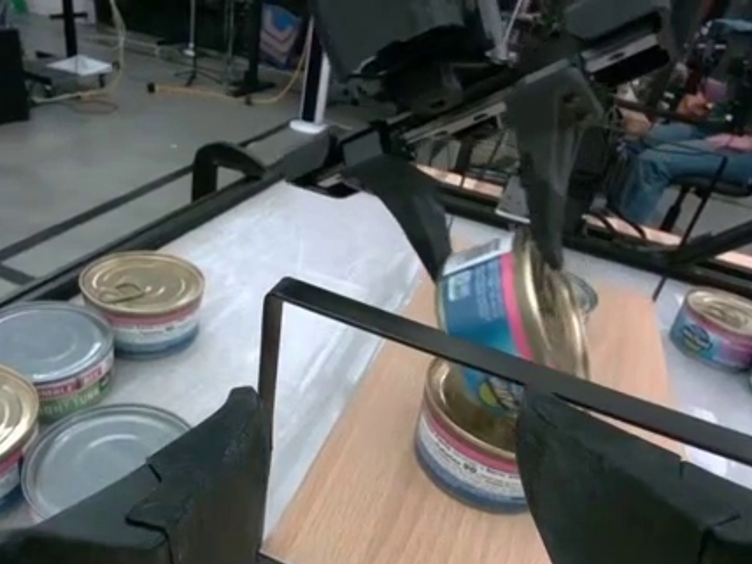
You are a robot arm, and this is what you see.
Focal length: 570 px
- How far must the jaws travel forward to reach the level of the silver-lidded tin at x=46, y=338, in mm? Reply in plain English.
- Along where the gripper points, the separation between its tips and the silver-lidded tin at x=46, y=338 is 245 mm.
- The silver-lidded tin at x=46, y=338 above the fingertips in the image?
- Yes.
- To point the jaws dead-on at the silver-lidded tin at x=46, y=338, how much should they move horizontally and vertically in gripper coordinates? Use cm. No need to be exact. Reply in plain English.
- The sideways and vertical offset from the gripper's axis to the silver-lidded tin at x=46, y=338 is 20 cm to the left and 8 cm down.
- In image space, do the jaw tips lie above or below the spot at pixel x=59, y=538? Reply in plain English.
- In the frame, the jaw tips are above the spot at pixel x=59, y=538.
